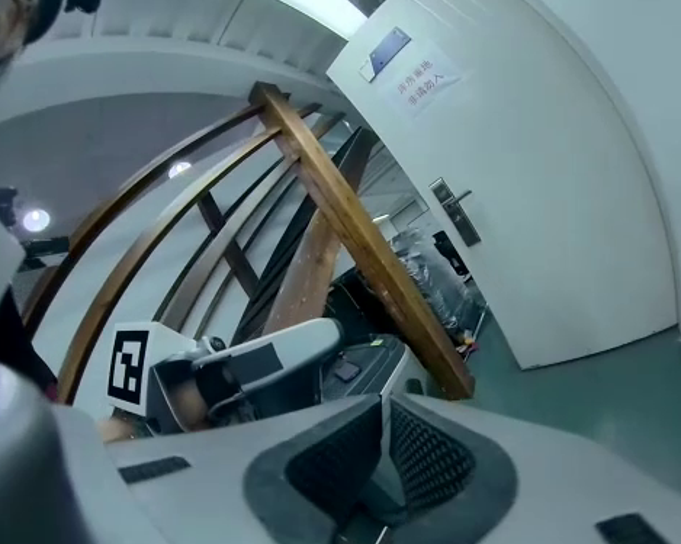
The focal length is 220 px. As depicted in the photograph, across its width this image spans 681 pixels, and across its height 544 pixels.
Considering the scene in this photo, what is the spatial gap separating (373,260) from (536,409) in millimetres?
1129

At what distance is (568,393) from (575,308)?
1.412 feet

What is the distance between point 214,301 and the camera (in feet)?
6.41

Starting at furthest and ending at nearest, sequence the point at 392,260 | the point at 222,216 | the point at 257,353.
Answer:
the point at 222,216 > the point at 392,260 > the point at 257,353

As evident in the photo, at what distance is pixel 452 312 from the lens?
5.020ft

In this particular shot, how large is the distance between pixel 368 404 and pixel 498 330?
1.87 metres

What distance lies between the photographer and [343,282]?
5.456 ft

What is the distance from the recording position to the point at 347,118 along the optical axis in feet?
6.49

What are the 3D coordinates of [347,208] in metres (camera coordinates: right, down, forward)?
(0.032, -0.325, 1.106)

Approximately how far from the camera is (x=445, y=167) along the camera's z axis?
78.0 cm

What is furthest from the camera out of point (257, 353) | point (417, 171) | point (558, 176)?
point (417, 171)

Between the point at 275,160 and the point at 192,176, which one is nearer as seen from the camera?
the point at 192,176

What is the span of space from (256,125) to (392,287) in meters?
3.66

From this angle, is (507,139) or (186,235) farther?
(186,235)

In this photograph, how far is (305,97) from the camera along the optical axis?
1508 mm

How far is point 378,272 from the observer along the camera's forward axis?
1.12m

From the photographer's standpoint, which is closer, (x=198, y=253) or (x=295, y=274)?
(x=295, y=274)

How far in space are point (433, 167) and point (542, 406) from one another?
1.23 m

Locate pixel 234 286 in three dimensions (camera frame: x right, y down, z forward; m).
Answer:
(-1.056, 0.131, 2.136)

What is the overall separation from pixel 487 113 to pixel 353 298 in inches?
53.54

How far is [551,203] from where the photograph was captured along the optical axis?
572 millimetres

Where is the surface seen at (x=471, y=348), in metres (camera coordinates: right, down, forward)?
(0.987, 0.587, 1.414)

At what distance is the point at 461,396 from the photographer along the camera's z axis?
1.08 meters
